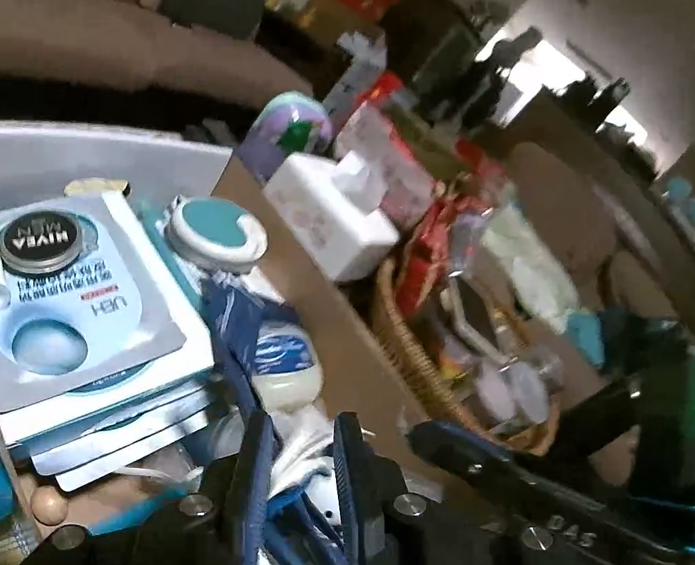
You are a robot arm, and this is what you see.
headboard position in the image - Can't see any headboard.
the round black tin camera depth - 8.4 inches.
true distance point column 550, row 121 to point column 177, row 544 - 82.6 inches.
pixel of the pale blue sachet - column 87, row 316
